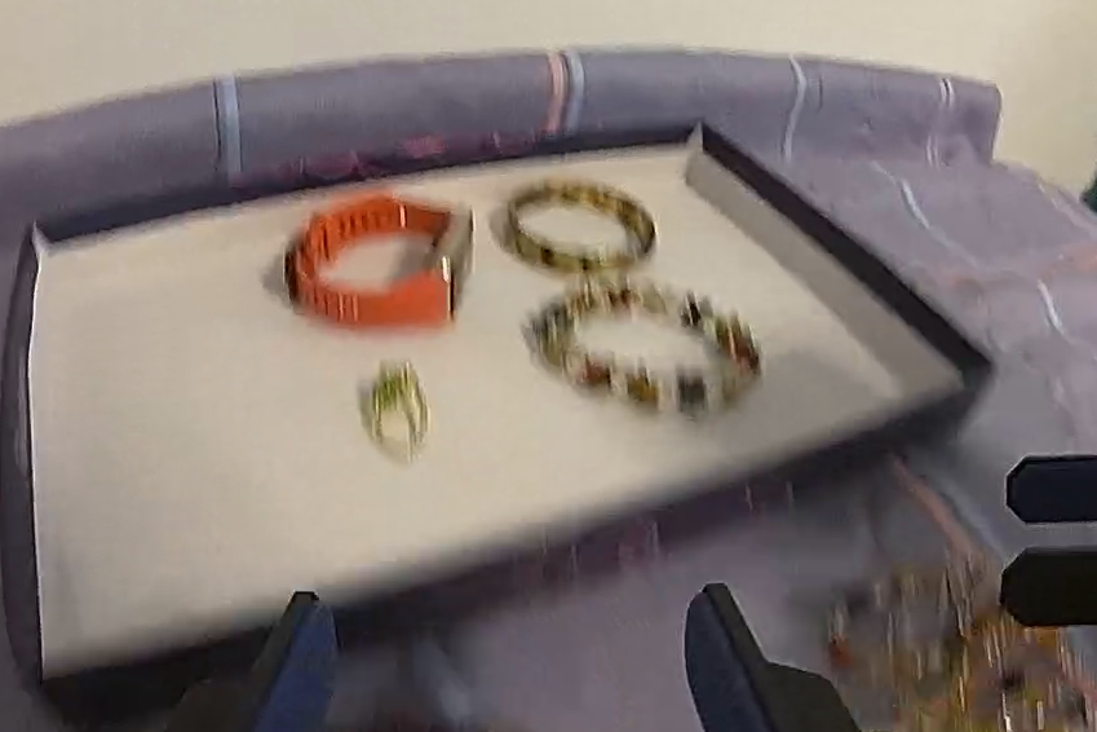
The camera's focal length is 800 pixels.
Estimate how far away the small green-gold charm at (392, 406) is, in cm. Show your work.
True size ≈ 2.9 cm
Edges: (380, 367), (410, 458)
Size in pixels = √((410 − 380)² + (458 − 367)²) = 96 px
Depth = focal length × true size ÷ size in pixels = 800 × 2.9 ÷ 96 = 24.2 cm
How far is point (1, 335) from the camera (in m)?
0.242
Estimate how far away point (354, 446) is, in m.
0.222
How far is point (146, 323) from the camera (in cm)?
25.1
